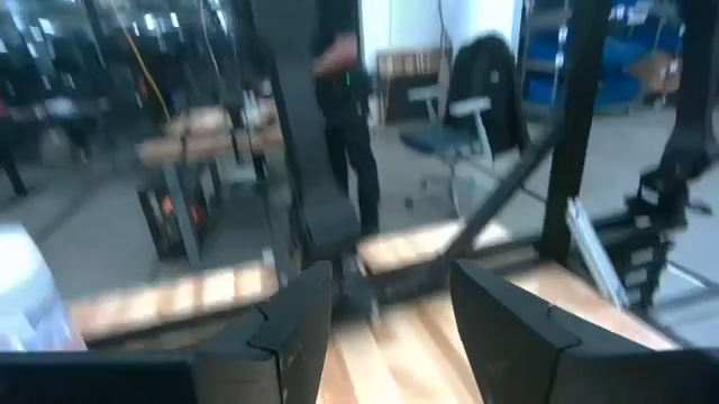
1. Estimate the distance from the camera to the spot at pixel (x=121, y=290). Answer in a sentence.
Measured from the camera, the spot at pixel (x=121, y=290) is 2.00 meters away.
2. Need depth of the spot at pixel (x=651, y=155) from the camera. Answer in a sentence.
The depth of the spot at pixel (x=651, y=155) is 3.24 meters.
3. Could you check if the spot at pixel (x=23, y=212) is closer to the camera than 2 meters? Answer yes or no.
No
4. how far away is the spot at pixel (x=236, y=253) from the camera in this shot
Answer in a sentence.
From the lens, the spot at pixel (x=236, y=253) is about 1.93 meters away.
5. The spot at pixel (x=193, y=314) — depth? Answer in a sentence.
The estimated depth of the spot at pixel (x=193, y=314) from the camera is 0.49 meters.
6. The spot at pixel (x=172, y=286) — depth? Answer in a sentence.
The spot at pixel (x=172, y=286) has a depth from the camera of 0.59 meters.
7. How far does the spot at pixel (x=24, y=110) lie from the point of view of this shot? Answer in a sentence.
The range from the camera to the spot at pixel (x=24, y=110) is 3.34 meters.
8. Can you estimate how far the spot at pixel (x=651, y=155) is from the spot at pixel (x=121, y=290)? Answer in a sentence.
A string stretched from the spot at pixel (x=121, y=290) to the spot at pixel (x=651, y=155) would measure 4.23 meters.
